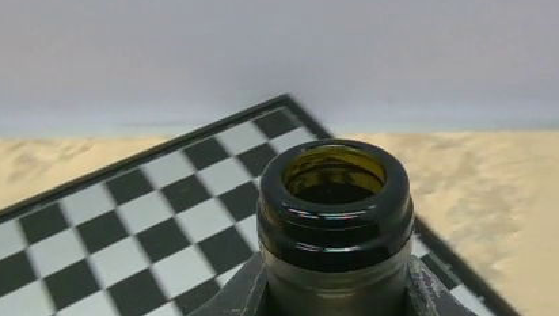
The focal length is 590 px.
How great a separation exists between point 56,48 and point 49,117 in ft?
0.25

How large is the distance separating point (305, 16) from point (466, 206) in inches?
8.59

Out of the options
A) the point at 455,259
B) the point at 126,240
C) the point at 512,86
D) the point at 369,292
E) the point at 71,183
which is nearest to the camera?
the point at 369,292

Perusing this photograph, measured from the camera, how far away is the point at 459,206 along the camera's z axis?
0.49m

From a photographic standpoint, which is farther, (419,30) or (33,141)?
(33,141)

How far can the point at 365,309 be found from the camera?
0.358ft

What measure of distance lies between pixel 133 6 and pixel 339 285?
47.5 cm

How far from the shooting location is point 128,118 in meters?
0.61

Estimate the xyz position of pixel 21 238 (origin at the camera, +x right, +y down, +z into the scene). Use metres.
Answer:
(-0.198, 0.063, 0.475)

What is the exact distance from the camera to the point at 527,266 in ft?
1.44

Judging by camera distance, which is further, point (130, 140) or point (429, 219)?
point (130, 140)

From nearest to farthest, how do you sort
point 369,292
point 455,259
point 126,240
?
point 369,292
point 455,259
point 126,240

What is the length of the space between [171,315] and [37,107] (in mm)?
301

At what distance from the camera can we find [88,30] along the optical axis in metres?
0.55

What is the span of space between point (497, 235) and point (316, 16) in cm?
24.6

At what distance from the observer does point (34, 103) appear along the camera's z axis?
1.999 feet

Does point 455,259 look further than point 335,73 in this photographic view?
No

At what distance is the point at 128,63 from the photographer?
0.57 meters

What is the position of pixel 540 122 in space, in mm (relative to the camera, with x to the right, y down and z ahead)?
(266, -36, 577)

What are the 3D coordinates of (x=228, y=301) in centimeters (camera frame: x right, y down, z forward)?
(-0.9, 2.6, 10.8)

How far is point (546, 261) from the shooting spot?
44.2 centimetres

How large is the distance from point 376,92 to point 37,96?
13.04 inches

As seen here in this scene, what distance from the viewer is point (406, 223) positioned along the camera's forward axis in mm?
109
